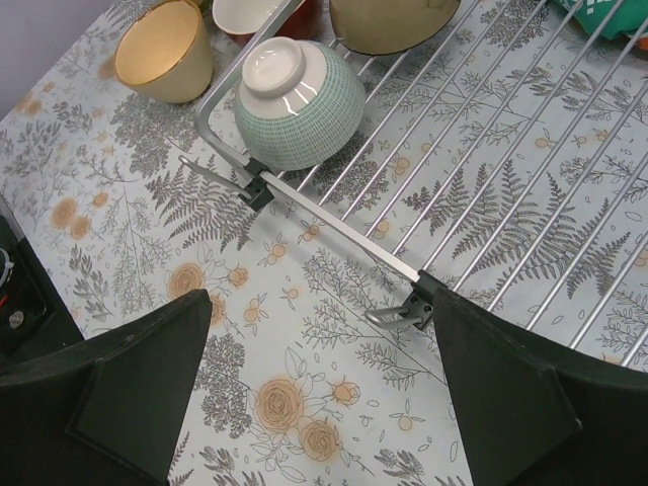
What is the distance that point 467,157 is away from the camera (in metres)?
0.320

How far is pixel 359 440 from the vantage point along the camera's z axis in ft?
0.917

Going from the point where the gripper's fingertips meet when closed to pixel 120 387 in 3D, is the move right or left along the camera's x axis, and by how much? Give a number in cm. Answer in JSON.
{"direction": "left", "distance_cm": 4.2}

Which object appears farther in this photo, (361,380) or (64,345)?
(64,345)

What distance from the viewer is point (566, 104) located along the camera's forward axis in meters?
0.311

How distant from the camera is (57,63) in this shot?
1.943ft

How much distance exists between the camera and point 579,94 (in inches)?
12.23

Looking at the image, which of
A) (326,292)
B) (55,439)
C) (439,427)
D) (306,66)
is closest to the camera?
(55,439)

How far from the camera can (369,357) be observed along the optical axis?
0.297m

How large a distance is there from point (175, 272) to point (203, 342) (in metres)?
0.262

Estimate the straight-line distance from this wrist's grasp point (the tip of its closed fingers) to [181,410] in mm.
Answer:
59

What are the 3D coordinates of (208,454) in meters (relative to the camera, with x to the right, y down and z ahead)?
(-0.092, 0.164, 0.313)

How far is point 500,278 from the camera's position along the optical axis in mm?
285

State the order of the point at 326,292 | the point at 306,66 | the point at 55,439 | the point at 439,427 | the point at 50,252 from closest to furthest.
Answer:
the point at 55,439
the point at 439,427
the point at 306,66
the point at 326,292
the point at 50,252

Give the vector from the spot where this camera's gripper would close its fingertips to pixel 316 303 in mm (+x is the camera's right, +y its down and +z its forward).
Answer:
(-5, 26, 176)

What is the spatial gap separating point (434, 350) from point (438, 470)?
3.01 inches

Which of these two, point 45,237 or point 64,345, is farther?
point 45,237

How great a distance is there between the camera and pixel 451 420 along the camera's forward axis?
0.266m

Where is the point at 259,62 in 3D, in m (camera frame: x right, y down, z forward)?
(-0.047, -0.136, 0.290)

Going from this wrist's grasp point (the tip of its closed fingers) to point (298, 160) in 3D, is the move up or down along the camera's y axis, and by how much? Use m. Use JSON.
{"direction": "up", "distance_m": 0.087}

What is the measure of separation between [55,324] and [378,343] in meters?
0.345

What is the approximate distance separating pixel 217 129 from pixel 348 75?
7.37 inches

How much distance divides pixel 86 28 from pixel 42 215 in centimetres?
34.8

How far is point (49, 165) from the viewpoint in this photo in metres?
0.511

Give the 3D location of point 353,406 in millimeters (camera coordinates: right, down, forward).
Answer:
(21, 116, 289)

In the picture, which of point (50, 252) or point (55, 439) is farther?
point (50, 252)

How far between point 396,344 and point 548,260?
123mm
